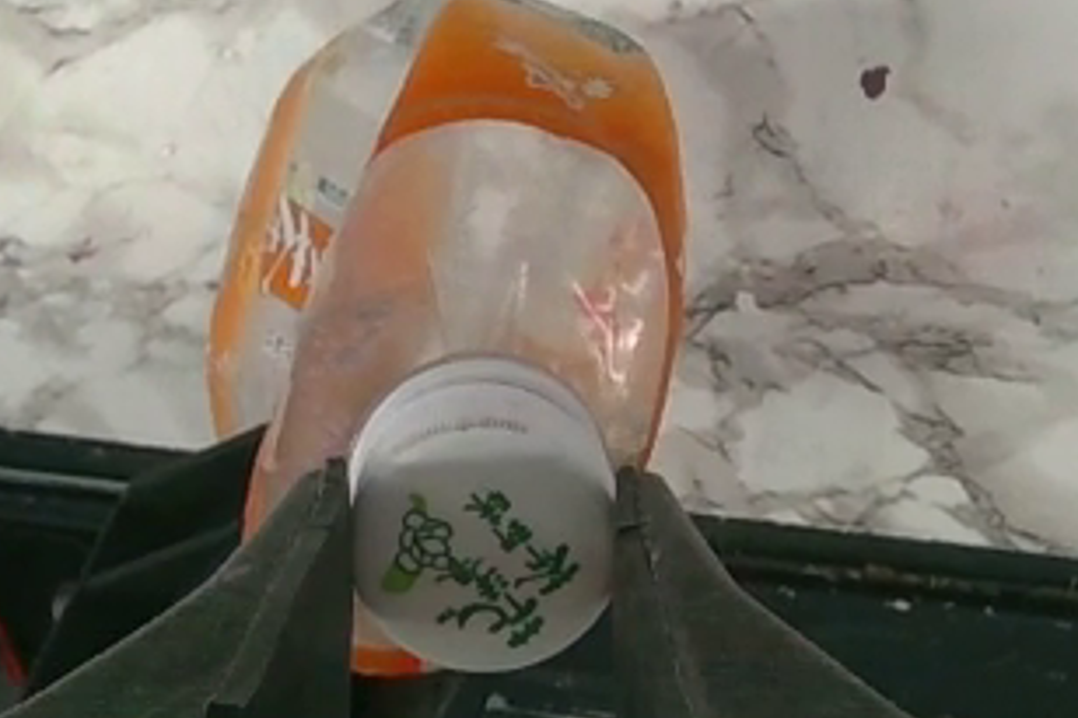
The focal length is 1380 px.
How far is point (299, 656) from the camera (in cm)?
10.4
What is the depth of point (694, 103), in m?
0.40
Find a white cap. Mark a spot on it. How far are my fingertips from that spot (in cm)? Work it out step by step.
Where the fingertips would meet: pixel (495, 512), depth ≈ 14.9 cm
White cap: pixel (481, 534), depth ≈ 14.5 cm
Forward = object depth − fingertip depth = 14.5 − 14.9 = -0.4 cm
Right of the fingertips ≈ -0.1 cm
Down from the fingertips ≈ 0.2 cm
Straight-line distance = √(forward² + right² + down²) = √((-0.4)² + (-0.1)² + 0.2²) = 0.5 cm
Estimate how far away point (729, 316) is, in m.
0.42
